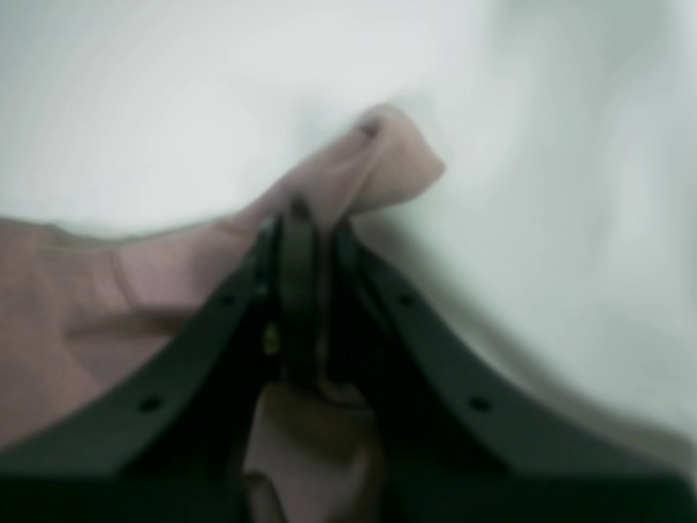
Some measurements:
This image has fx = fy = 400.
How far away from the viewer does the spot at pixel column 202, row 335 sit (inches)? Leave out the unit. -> 2.8
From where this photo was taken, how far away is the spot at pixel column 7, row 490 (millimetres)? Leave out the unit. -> 36
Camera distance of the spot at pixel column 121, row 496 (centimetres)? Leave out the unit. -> 3.6
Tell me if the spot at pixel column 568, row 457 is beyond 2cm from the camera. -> Yep
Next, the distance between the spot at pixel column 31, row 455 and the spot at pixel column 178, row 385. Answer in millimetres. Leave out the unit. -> 20
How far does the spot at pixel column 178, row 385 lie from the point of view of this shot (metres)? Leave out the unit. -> 0.060
